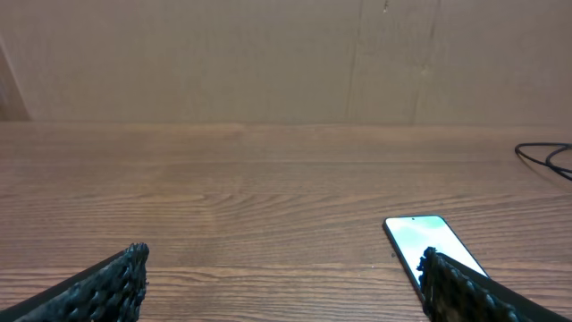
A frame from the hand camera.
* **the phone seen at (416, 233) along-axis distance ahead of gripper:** 7.7 in
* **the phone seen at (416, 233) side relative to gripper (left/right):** right
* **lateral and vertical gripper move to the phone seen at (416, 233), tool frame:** right 5.9 in, down 5.9 in
